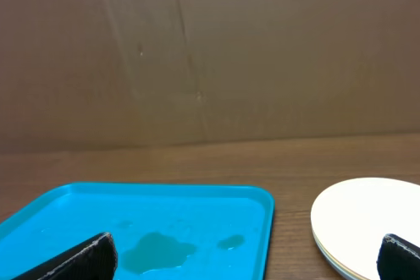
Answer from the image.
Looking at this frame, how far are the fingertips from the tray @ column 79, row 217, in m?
0.44m.
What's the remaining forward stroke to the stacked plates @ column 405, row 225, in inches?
8in.
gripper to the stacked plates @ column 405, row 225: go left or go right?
Right.
